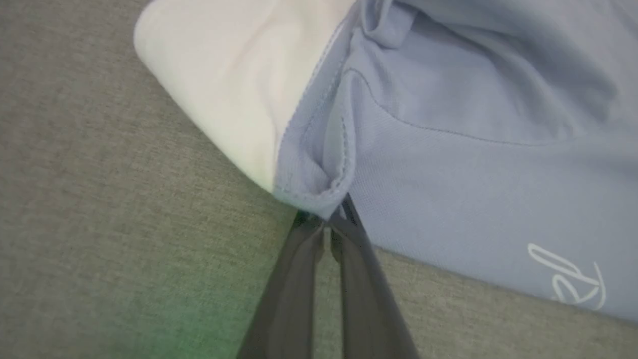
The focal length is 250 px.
From the lens, the point at [79, 26] is about 10.6 cm away.
From the look of it, the garment at [476, 150] is 10.6 cm from the camera.
The white fabric at [233, 89] sits 9.9 cm from the camera.
The camera sees the point at [337, 57] at a depth of 10.2 cm.
The camera sees the point at [168, 204] at a depth of 9.3 cm.
